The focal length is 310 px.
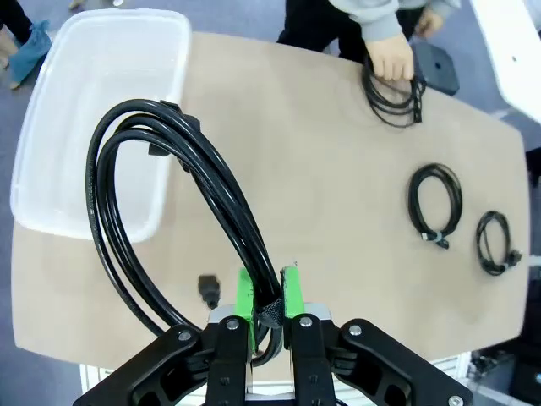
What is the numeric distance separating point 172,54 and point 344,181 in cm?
36.0

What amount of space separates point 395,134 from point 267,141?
25.8cm

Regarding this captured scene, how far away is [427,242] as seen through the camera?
0.550 meters

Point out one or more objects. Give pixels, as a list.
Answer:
- coiled black cable [161, 204]
- bin [91, 125]

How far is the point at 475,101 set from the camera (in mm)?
1780

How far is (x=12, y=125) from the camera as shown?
114.2 centimetres

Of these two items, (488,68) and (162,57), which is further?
(488,68)

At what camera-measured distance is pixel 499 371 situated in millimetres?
1532

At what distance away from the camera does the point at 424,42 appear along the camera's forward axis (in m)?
1.224

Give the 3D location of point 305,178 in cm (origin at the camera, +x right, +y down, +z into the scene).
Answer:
(6.0, -5.0, 50.5)

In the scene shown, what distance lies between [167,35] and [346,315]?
53.8cm

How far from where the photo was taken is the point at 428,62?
1210 mm

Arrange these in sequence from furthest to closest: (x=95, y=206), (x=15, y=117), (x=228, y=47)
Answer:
(x=15, y=117) → (x=228, y=47) → (x=95, y=206)

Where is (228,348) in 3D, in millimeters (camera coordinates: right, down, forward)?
(-13, 46, 94)

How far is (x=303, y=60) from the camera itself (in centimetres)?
53.1

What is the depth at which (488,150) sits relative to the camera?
624 mm

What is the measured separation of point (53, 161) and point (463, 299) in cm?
82.1

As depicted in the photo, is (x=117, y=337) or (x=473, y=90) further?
(x=473, y=90)
